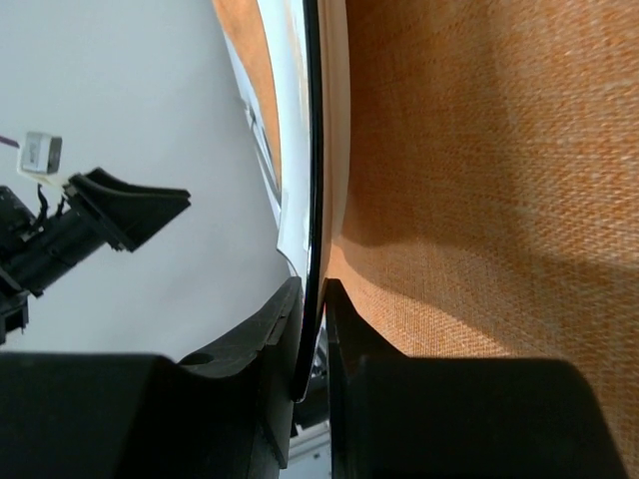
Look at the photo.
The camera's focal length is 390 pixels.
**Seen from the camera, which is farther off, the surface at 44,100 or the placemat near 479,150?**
The surface at 44,100 sits farther back.

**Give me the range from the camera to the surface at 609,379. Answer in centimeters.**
Roughly 9.1cm.

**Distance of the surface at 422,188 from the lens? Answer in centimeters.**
Looks like 15.1cm.

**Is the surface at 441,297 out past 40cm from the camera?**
no

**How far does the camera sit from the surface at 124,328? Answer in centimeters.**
Roughly 78.1cm from the viewpoint.

